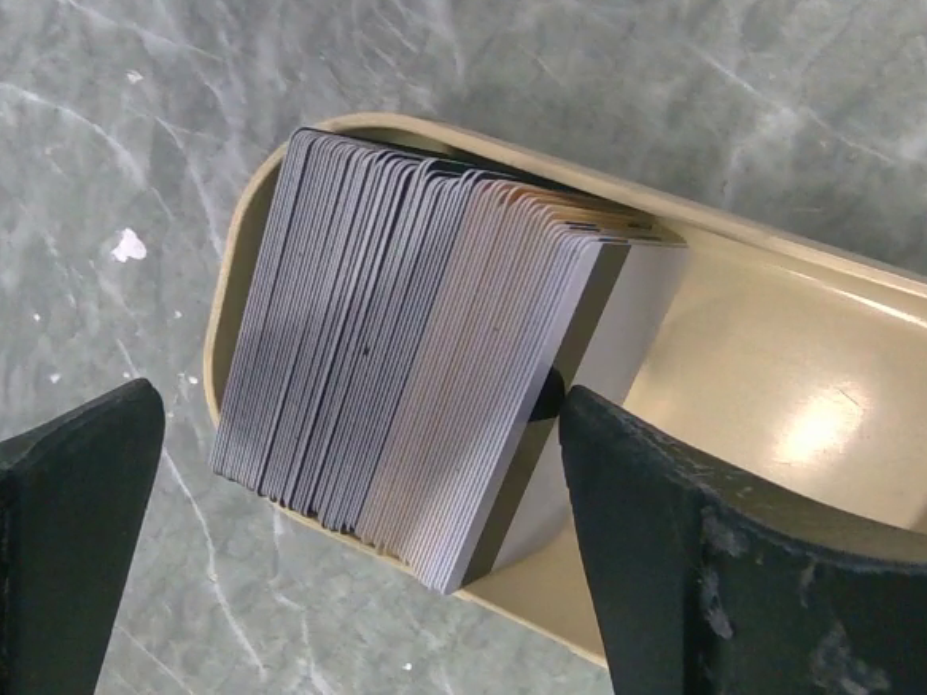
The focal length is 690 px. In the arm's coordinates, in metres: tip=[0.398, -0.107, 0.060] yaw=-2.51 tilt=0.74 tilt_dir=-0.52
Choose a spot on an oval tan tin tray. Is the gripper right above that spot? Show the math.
Oval tan tin tray: pixel (862, 384)
Where the gripper would land: (358, 398)
Error right in the image ≈ 0.107 m
Error up in the image ≈ -0.001 m
Image right, in the arm's axes = (cos(yaw), sin(yaw)) = (cos(-2.51), sin(-2.51)) = (-0.807, -0.590)
Image up, in the arm's axes = (-sin(yaw), cos(yaw)) = (0.590, -0.807)
Move = error right · image right + error up · image up = 0.107 · (-0.807, -0.590) + (-0.001) · (0.590, -0.807) = (-0.087, -0.062) m
Goal = tip + move = (0.398, -0.107) + (-0.087, -0.062) = (0.311, -0.169) m
Length of the move = √((-0.087)² + (-0.062)²) = 0.107 m
Lined up (within 0.02 m)? 0.107 ≥ 0.02, so no
